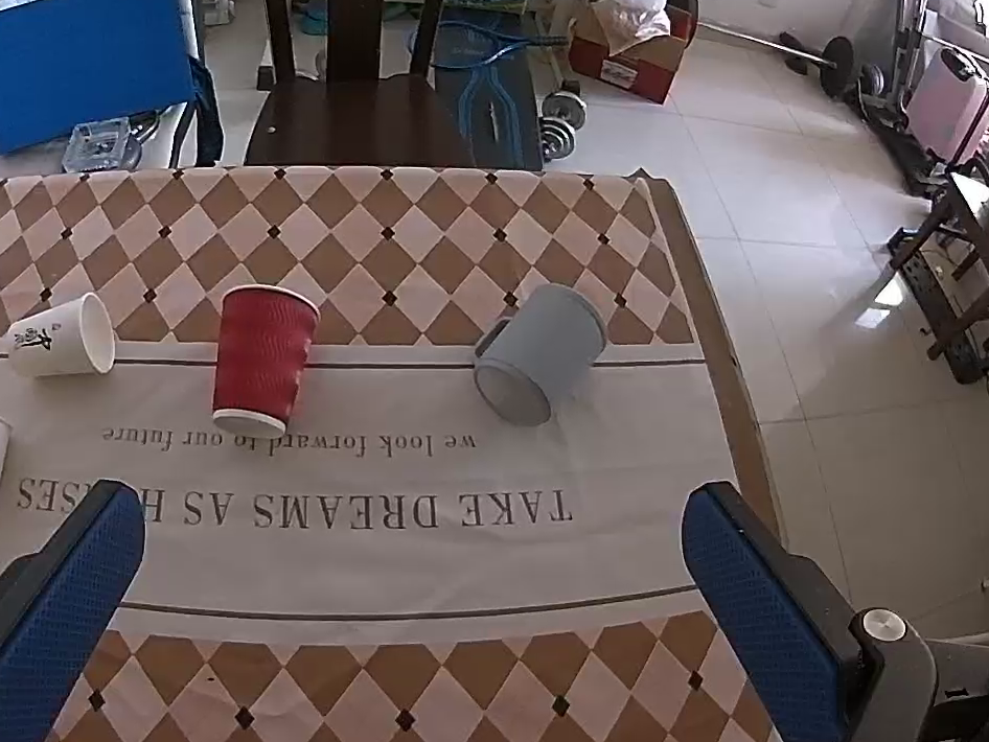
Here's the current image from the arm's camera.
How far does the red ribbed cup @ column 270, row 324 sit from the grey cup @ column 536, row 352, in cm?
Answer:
~21.9 cm
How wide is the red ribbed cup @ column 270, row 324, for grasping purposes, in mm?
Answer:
The red ribbed cup @ column 270, row 324: about 74 mm.
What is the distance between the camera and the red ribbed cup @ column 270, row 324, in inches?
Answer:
Looks like 20.4 in.
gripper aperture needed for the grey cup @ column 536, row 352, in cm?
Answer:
Roughly 8.6 cm.
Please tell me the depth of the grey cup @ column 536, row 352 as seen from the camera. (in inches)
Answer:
It's about 20.5 in away.
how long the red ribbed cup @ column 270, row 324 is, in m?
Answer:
Around 0.122 m, longest side.
